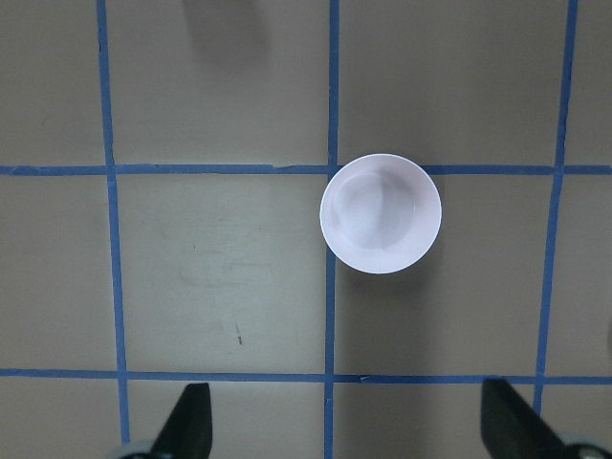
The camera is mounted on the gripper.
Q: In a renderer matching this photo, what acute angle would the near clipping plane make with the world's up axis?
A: about 80 degrees
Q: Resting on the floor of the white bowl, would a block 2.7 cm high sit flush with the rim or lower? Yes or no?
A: yes
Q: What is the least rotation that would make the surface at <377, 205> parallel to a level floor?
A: about 2 degrees
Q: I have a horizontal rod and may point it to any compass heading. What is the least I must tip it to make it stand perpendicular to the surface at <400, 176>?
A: about 37 degrees
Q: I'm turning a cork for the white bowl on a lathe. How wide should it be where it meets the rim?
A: about 10.9 cm
